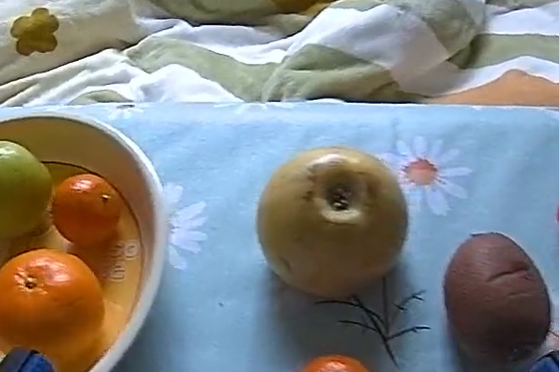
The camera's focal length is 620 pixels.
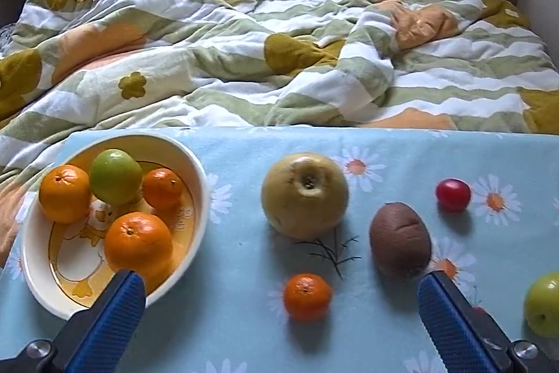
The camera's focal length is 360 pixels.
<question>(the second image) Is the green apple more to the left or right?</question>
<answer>Left.</answer>
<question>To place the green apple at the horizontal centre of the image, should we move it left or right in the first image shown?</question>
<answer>Right.</answer>
